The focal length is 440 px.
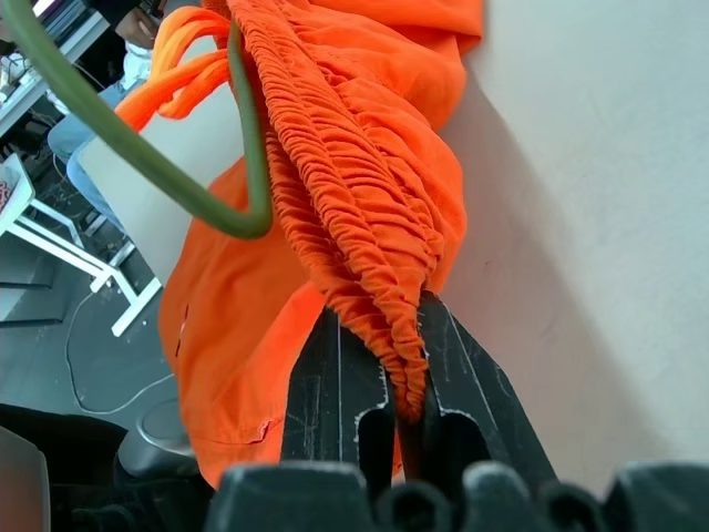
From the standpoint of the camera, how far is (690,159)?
18.2cm

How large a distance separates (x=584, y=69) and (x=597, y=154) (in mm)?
61

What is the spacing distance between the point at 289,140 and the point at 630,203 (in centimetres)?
16.8

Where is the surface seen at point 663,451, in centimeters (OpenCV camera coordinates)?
(10.3, 6.2, 14.2)

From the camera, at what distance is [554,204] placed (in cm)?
20.4

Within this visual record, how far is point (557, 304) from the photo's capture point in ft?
0.596

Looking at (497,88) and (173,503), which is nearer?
(497,88)

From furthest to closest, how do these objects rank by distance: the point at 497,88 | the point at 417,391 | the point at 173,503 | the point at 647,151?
the point at 173,503 → the point at 497,88 → the point at 647,151 → the point at 417,391

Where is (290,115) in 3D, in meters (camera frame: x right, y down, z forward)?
(-0.012, -0.029, 0.085)

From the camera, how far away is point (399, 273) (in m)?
0.070

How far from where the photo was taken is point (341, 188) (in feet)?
0.244

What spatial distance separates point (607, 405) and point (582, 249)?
0.065 m

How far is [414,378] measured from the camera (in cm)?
6.3

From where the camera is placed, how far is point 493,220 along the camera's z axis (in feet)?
0.709

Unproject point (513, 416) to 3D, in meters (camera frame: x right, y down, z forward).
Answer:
(0.023, 0.021, 0.060)

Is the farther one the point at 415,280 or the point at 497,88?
the point at 497,88

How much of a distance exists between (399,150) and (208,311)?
0.171m

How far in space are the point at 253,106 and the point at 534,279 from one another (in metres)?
0.146

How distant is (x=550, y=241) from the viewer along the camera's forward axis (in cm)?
19.7

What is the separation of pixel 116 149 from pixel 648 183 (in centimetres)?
20.3

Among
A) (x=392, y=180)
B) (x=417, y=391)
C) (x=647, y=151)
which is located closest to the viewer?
(x=417, y=391)

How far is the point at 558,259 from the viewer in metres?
0.190

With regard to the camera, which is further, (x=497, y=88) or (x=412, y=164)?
(x=497, y=88)
